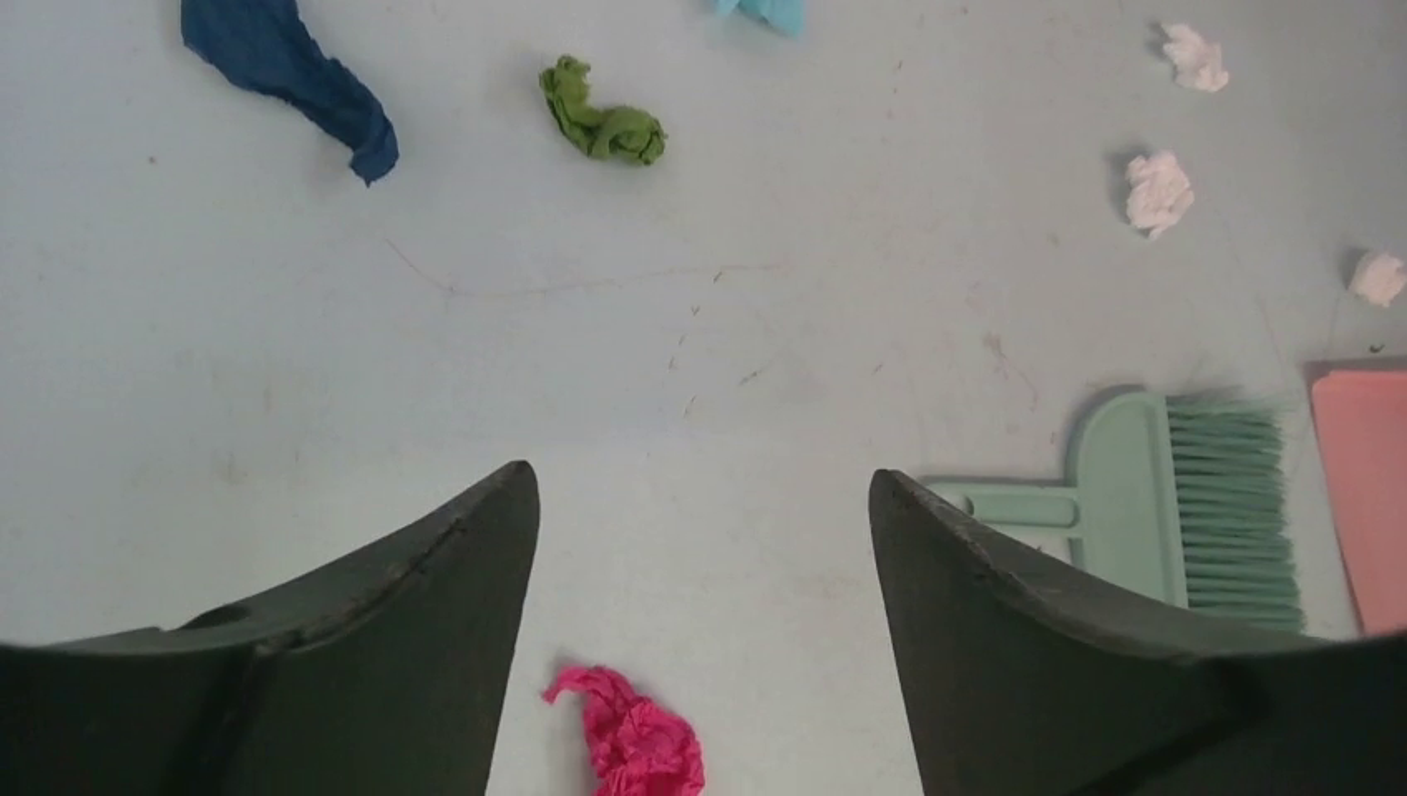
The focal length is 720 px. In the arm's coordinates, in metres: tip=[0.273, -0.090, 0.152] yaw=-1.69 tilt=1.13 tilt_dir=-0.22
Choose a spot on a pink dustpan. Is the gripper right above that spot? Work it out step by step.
Pink dustpan: at (1361, 397)
Spot straight below the gripper: (630, 529)
Error right in the picture ~ 0.390 m
Error up in the picture ~ 0.072 m
Picture right, in the arm's axes = (cos(yaw), sin(yaw)) = (cos(-1.69), sin(-1.69)) = (-0.119, -0.993)
Picture up, in the arm's axes = (-sin(yaw), cos(yaw)) = (0.993, -0.119)
Move = error right * picture right + error up * picture up = 0.390 * (-0.119, -0.993) + 0.072 * (0.993, -0.119) = (0.025, -0.396) m
Goal = tip + move = (0.273, -0.090) + (0.025, -0.396) = (0.298, -0.486) m
Distance to move = sqrt(0.025**2 + (-0.396)**2) = 0.397 m
Lined up (within 0.02 m)? 0.397 >= 0.02, so no
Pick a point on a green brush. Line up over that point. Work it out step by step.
Green brush: at (1165, 514)
Spot straight below the gripper: (630, 529)
Error right in the picture ~ 0.255 m
Error up in the picture ~ 0.008 m
Picture right, in the arm's axes = (cos(yaw), sin(yaw)) = (cos(-1.69), sin(-1.69)) = (-0.119, -0.993)
Picture up, in the arm's axes = (-sin(yaw), cos(yaw)) = (0.993, -0.119)
Move = error right * picture right + error up * picture up = 0.255 * (-0.119, -0.993) + 0.008 * (0.993, -0.119) = (-0.022, -0.254) m
Goal = tip + move = (0.273, -0.090) + (-0.022, -0.254) = (0.251, -0.344) m
Distance to move = sqrt((-0.022)**2 + (-0.254)**2) = 0.255 m
Lined up before moving (within 0.02 m)? 0.255 >= 0.02, so no
